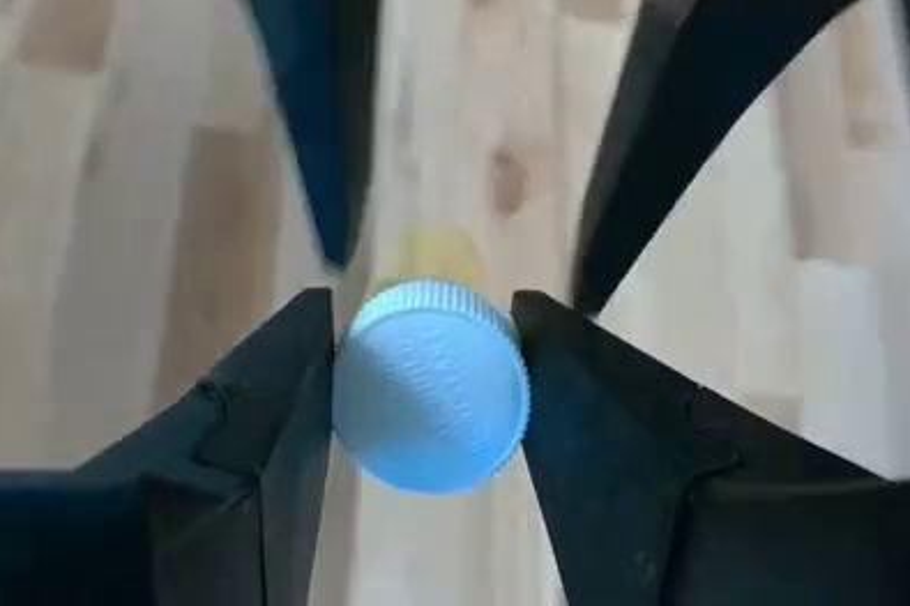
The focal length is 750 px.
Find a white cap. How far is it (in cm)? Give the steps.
Location: (431, 390)
Edge pixels: (425, 491), (438, 282)
Size in the image = sqrt((438 - 425)^2 + (491 - 282)^2) = 209 px
Physical size: about 2.6 cm
Distance = focal length * physical size / size in the image = 750 * 2.6 / 209 = 9.3 cm
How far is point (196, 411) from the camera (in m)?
0.07
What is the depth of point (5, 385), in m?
0.29
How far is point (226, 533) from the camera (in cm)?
5.0
